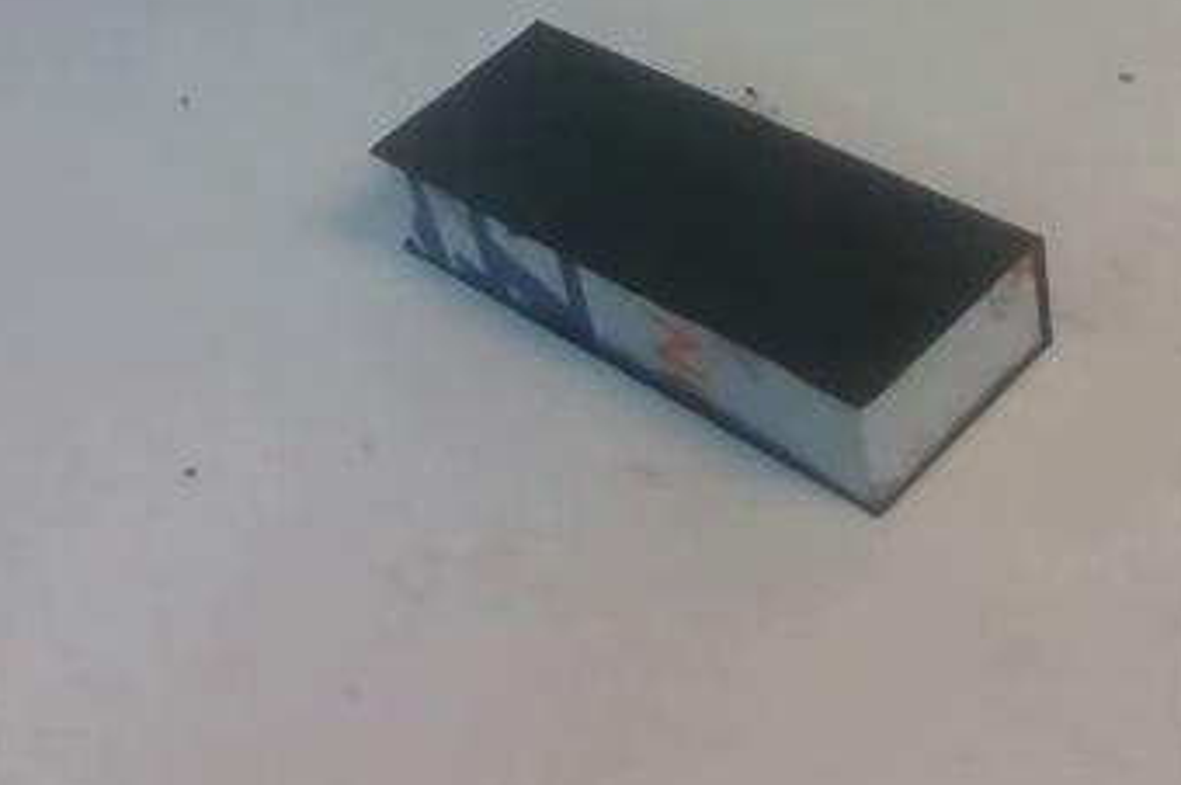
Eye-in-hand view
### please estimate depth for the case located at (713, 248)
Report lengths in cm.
51.1 centimetres

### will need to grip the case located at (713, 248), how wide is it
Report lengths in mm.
74 millimetres

